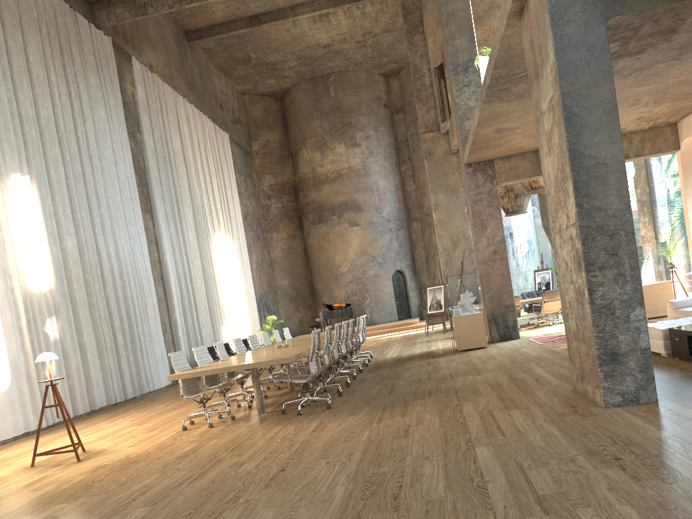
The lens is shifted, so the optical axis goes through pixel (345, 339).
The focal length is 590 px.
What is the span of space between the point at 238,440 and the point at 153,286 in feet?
31.0

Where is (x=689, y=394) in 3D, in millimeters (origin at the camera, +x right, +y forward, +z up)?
(3004, 5191, -476)

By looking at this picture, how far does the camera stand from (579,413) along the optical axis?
203 inches

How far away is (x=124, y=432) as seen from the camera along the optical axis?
8.45 m

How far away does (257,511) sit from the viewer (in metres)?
3.88

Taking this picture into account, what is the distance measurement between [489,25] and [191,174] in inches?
376

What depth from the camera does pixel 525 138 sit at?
439 inches

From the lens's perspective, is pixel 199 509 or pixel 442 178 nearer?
pixel 199 509

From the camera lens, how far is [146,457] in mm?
6346

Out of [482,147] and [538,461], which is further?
[482,147]

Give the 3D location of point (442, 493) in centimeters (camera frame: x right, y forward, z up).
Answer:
(59, 365, -95)

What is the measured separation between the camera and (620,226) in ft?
16.6

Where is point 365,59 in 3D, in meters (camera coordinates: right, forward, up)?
(0.85, 25.26, 11.91)

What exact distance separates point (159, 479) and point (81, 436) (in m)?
4.10

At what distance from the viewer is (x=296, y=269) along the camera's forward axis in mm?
27883

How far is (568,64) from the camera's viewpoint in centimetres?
502

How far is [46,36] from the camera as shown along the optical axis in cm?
1172

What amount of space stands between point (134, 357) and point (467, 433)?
10082 mm

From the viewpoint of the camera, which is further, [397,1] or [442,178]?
[397,1]

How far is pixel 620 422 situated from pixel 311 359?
3.85 meters

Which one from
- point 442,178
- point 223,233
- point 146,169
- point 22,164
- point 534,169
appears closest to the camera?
point 22,164

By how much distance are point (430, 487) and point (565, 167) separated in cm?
316

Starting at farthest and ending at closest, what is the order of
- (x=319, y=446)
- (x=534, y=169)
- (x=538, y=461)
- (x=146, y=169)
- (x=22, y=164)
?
(x=146, y=169) > (x=534, y=169) > (x=22, y=164) > (x=319, y=446) > (x=538, y=461)
